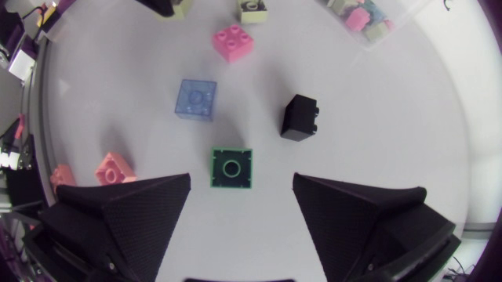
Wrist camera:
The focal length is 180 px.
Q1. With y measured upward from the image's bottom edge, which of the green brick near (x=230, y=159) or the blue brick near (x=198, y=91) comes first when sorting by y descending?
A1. the blue brick

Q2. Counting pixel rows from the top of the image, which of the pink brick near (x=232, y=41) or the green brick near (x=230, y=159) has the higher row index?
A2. the green brick

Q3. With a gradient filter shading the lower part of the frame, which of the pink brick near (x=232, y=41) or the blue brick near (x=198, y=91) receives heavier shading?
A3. the blue brick

